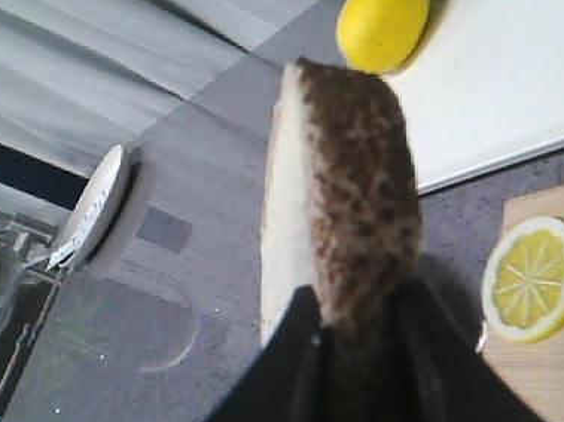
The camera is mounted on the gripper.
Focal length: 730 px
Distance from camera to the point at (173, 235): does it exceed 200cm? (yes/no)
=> No.
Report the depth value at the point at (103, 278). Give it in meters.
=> About 1.082m.
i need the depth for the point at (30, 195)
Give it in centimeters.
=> It's 141.7cm away.
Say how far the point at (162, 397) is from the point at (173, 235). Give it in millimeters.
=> About 239mm, straight-line.
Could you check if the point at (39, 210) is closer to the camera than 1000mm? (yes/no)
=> No.
